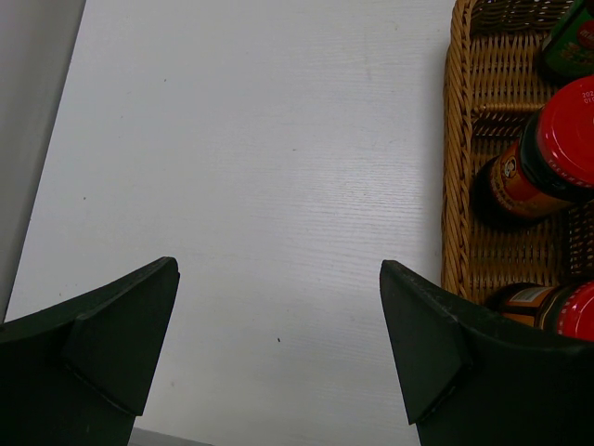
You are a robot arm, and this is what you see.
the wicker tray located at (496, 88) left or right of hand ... right
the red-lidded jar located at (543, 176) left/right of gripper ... right
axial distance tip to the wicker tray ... 24 cm
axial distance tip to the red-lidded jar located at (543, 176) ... 8 cm
